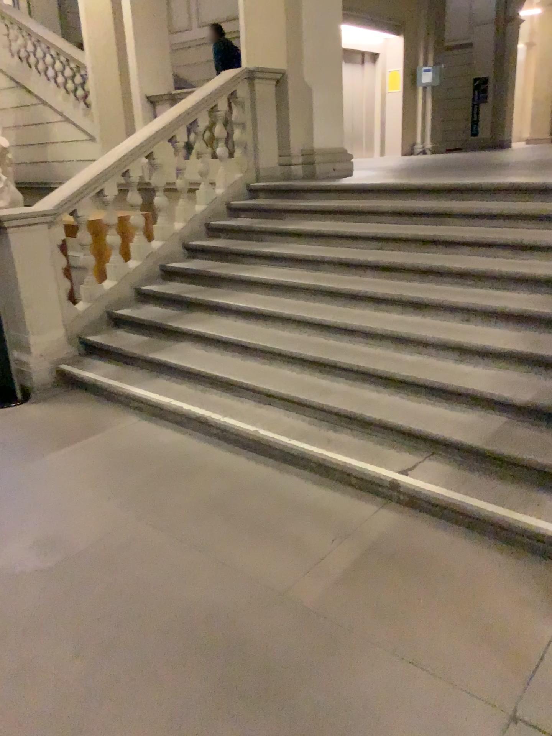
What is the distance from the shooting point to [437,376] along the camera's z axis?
326 centimetres

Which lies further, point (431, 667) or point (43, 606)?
point (43, 606)

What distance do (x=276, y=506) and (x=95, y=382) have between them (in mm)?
2035

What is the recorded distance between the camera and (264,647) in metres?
2.12

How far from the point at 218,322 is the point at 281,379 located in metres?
0.85

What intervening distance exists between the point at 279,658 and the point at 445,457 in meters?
1.40

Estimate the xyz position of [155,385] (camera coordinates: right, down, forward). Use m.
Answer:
(-0.81, 0.17, 4.14)

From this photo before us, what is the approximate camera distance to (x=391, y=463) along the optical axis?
3.08 meters

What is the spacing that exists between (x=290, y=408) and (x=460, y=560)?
150 cm

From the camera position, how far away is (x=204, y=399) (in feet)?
12.8

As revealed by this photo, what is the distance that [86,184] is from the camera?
486 centimetres

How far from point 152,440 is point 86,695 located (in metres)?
1.85

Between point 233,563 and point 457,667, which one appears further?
point 233,563

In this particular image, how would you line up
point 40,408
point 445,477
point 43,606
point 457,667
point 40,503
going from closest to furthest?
point 457,667 < point 43,606 < point 445,477 < point 40,503 < point 40,408

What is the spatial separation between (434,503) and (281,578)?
2.73 feet

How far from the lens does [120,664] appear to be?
81.9 inches

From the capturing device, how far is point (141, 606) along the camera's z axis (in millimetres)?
2340

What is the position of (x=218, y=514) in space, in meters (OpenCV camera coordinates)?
(-0.27, 0.74, 2.91)

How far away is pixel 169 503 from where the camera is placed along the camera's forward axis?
3.02 metres

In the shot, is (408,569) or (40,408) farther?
(40,408)

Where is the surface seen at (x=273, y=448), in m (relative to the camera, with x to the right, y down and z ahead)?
(-0.01, 0.50, 3.44)

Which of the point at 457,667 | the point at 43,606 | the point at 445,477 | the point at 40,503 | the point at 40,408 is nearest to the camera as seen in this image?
the point at 457,667

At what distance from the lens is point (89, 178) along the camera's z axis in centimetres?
488
